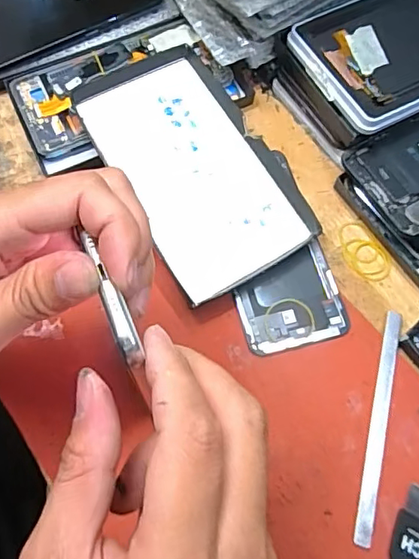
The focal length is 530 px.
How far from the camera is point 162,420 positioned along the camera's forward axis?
18.5 cm

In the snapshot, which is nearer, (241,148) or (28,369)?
(28,369)

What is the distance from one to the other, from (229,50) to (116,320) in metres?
0.27

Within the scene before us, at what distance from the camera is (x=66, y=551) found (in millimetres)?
196

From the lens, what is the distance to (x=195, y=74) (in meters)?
0.39

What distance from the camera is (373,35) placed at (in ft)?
1.19

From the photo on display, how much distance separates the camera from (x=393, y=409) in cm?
34.1

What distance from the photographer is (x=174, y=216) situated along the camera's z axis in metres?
0.36

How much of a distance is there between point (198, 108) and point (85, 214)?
21.5 centimetres

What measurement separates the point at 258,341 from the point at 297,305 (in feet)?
0.11

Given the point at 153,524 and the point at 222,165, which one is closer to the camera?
the point at 153,524

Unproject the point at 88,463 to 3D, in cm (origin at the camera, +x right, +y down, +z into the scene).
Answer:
(-4.3, 6.3, 20.2)

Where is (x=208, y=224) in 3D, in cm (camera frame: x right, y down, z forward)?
(-0.1, -4.0, 36.1)

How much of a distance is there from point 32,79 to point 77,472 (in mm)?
302

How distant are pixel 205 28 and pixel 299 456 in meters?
0.30

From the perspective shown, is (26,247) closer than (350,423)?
Yes

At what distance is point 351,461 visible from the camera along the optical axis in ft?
1.09

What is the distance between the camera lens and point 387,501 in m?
0.33

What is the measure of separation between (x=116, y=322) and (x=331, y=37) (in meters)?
0.28

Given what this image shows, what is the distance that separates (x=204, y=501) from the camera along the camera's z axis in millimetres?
176

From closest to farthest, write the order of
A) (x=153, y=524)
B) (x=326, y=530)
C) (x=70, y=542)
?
(x=153, y=524) < (x=70, y=542) < (x=326, y=530)

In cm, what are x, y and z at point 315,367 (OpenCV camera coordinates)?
(6.5, 5.0, 34.3)

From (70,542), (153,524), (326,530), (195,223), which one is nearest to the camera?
(153,524)
